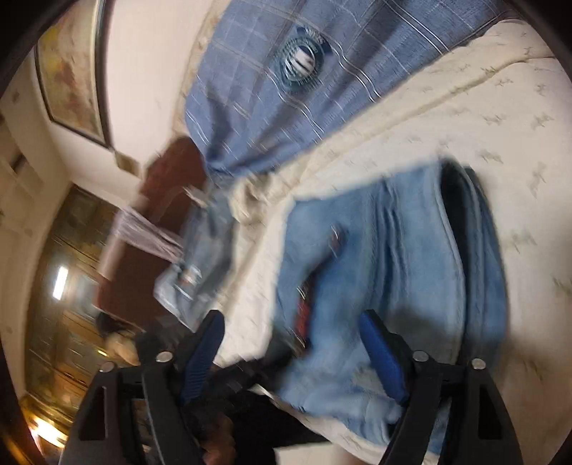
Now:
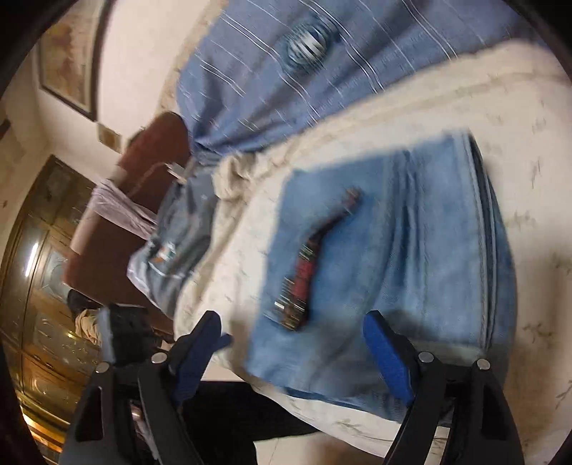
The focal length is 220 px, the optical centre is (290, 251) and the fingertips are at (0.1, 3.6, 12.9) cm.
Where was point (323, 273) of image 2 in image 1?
[318, 311]
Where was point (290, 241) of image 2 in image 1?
[292, 276]
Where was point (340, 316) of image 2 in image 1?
[333, 349]
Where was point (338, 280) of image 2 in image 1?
[330, 317]
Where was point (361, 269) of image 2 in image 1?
[349, 307]
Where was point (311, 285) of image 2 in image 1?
[309, 320]
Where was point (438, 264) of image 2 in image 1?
[417, 302]
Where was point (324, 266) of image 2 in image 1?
[319, 304]
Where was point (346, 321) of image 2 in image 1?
[338, 353]
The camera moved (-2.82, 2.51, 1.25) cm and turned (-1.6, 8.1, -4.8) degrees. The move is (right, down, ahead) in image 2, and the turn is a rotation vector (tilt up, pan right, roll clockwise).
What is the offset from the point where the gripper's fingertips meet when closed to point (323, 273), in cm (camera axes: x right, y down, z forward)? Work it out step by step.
Same point in image 1: (318, 311)
Lens distortion: small
With the camera's turn undone = (318, 311) rotated by (1.6, -8.1, 4.8) degrees = (282, 305)
Shift in x = 282 - 323 = -41 px
Pixels from centre = 282 - 290 = -8 px
Depth = (focal length * move right - pixels from centre * move ahead) / shift = (220 * (-2.82) - (-8) * 1.25) / (-41) = (-620.4 - (-10)) / (-41) = -610.4 / (-41) = 14.9 cm
Right of the camera = (x - centre x) * depth / focal length = (323 - 290) * 14.9 / 220 = 2.2 cm
Down from the camera = (y - centre y) * depth / focal length = (273 - 251) * 14.9 / 220 = 1.5 cm
From the fingertips = (right, down, depth) - fingertips = (2.2, 1.5, 14.9) - (0.1, 3.6, 12.9) = (2.1, -2.1, 2.0) cm
Is that point where the fingertips would close? no
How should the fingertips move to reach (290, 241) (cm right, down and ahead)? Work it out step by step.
Same point in image 1: (292, 276)
Lens distortion: small
With the camera's turn undone = (292, 276) rotated by (1.6, -8.1, 4.8) degrees = (259, 269)
Shift in x = 259 - 290 = -31 px
Pixels from centre = 259 - 290 = -31 px
Depth = (focal length * move right - pixels from centre * move ahead) / shift = (220 * (-2.82) - (-31) * 1.25) / (-31) = (-620.4 - (-38.75)) / (-31) = -581.65 / (-31) = 18.8 cm
Right of the camera = (x - centre x) * depth / focal length = (290 - 290) * 18.8 / 220 = 0.0 cm
Down from the camera = (y - centre y) * depth / focal length = (241 - 251) * 18.8 / 220 = -0.9 cm
From the fingertips = (right, down, depth) - fingertips = (0.0, -0.9, 18.8) - (0.1, 3.6, 12.9) = (-0.1, -4.5, 5.9) cm
Is that point where the fingertips would close? no
